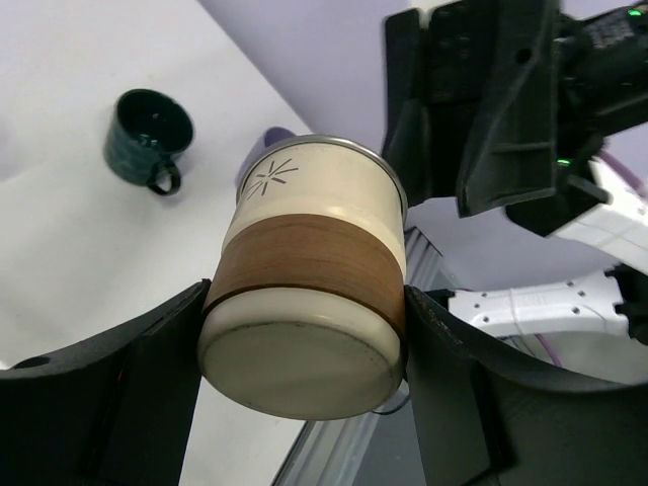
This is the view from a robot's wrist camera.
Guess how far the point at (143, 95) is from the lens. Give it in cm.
It's roughly 46.4 centimeters from the lens.
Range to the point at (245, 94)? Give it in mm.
I'd say 691 millimeters.
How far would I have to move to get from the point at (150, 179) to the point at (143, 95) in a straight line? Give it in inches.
Around 3.9 inches, point to point.
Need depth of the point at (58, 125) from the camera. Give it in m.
Its depth is about 0.469 meters.
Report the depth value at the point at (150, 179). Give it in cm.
48.9 centimeters.
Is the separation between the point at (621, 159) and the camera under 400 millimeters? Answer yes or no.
No
